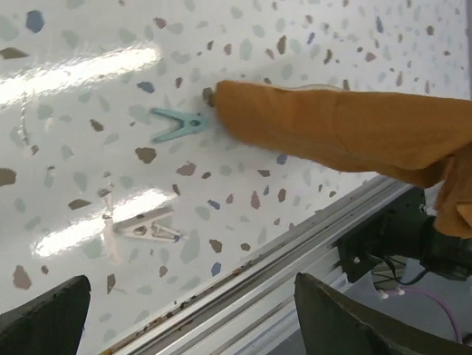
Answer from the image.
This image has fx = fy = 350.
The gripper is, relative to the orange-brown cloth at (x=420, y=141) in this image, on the left.
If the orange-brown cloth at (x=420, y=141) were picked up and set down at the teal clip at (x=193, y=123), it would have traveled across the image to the left.
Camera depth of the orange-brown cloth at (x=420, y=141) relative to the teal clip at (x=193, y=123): closer.
